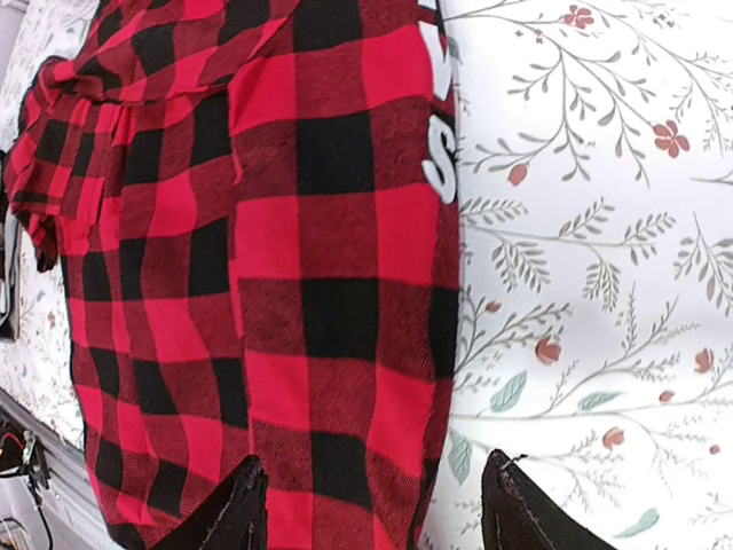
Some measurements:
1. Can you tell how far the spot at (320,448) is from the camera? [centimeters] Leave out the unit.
18.1
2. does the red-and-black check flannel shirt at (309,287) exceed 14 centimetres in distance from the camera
Yes.
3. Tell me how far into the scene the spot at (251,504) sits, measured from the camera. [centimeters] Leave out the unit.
7.9
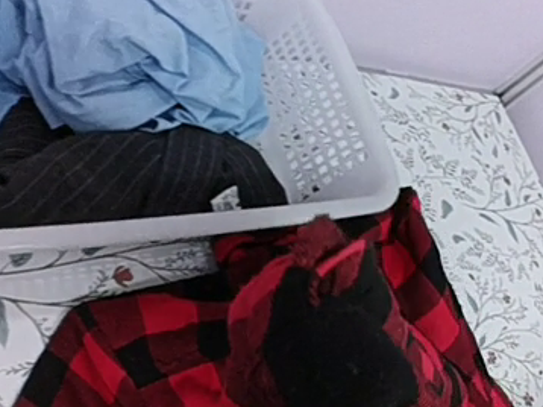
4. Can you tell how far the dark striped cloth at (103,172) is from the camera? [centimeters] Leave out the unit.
32.1
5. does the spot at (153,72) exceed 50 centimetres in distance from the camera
No.
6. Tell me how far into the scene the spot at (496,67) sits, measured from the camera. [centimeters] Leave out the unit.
77.1
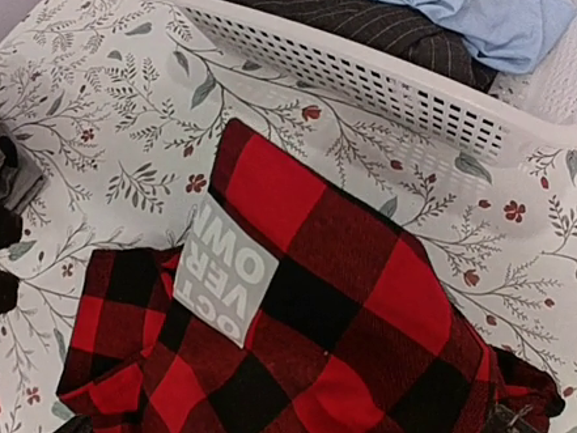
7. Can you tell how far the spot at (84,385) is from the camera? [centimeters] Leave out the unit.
25.6
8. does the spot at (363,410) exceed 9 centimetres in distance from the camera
Yes.
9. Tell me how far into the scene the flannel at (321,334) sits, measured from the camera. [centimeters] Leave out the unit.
19.2
